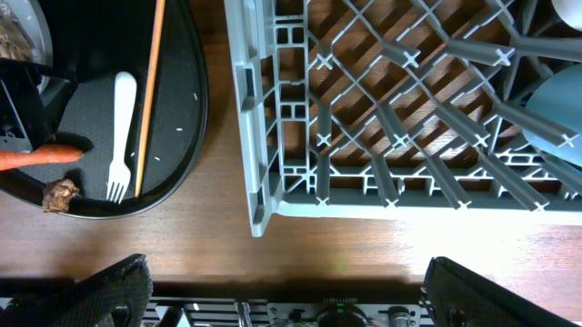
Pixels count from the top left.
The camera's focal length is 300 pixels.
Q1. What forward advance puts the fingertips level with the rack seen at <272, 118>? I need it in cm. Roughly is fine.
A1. The rack seen at <272, 118>: 21 centimeters.

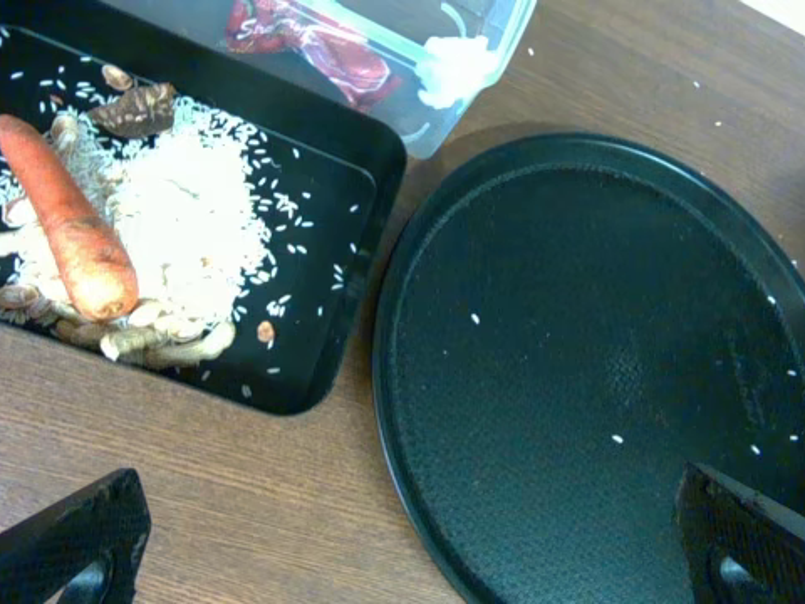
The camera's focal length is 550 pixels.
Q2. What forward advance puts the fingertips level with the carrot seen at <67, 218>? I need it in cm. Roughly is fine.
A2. The carrot seen at <67, 218>: 18 centimeters.

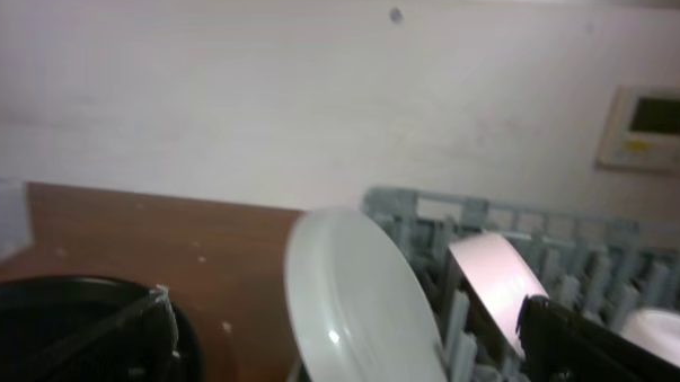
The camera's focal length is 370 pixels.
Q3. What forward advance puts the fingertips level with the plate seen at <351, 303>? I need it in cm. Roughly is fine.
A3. The plate seen at <351, 303>: 10 centimeters.

